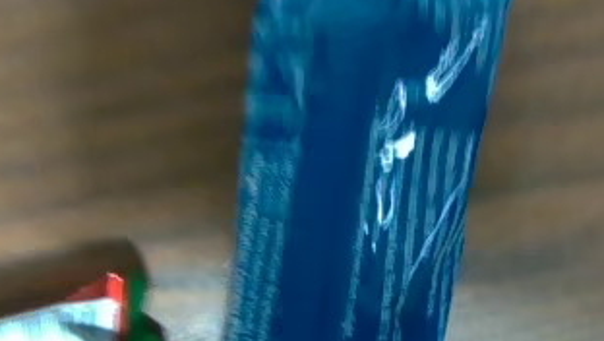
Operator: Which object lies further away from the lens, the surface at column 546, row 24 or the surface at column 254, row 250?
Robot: the surface at column 546, row 24
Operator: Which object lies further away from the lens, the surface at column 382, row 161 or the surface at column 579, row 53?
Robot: the surface at column 579, row 53
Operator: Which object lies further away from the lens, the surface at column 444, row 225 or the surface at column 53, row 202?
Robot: the surface at column 53, row 202
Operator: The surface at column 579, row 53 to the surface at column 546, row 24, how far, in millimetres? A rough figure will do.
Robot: 10 millimeters
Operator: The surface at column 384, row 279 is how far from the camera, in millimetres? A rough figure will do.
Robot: 110 millimeters
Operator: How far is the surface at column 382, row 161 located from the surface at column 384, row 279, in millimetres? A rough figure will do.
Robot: 20 millimeters
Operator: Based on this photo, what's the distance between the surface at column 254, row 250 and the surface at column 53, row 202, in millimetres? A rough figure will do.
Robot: 65 millimeters
